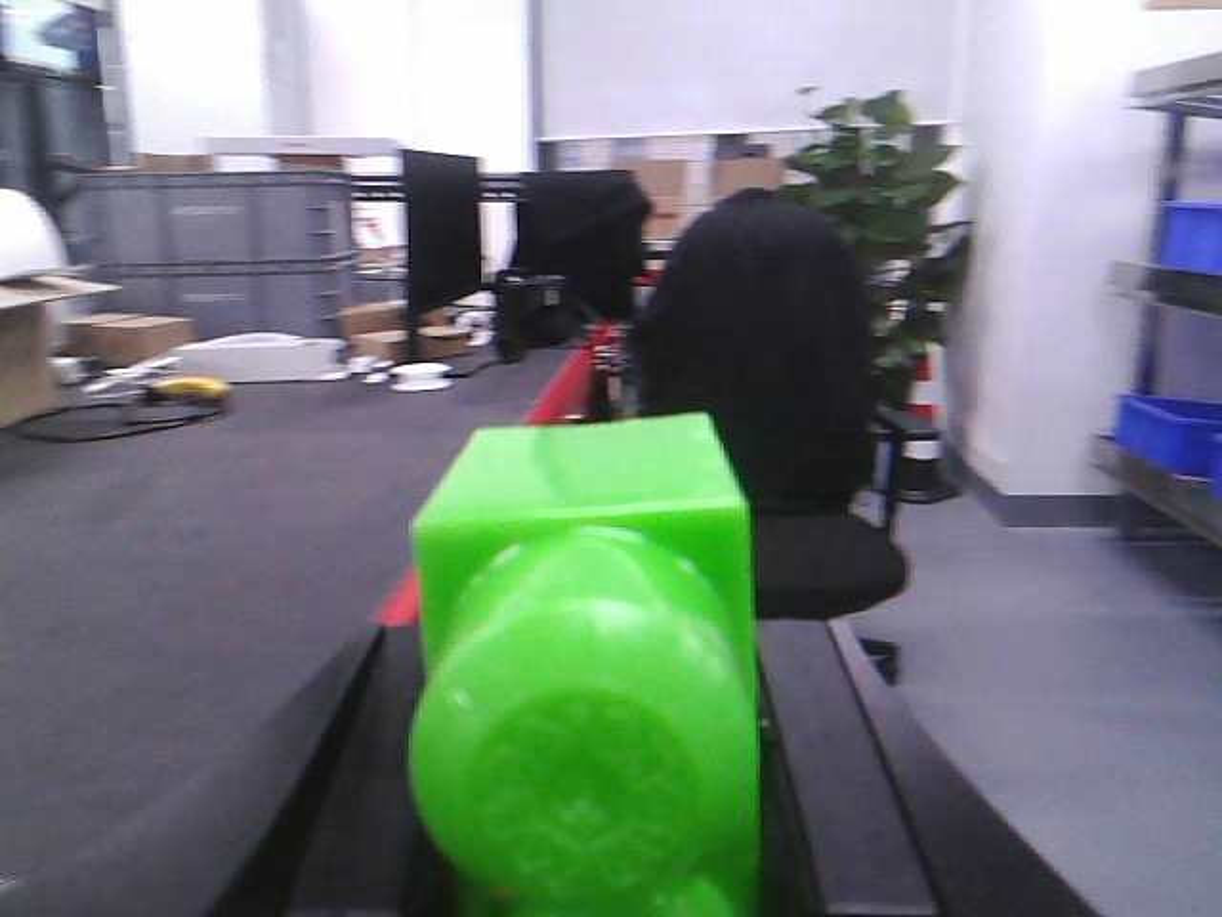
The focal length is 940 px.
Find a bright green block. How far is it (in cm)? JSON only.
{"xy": [587, 730], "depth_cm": 7.9}
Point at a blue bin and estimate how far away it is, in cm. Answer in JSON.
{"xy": [1169, 430], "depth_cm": 241.3}
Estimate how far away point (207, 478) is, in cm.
132.3
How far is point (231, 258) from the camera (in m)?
2.283
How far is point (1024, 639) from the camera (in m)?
2.287
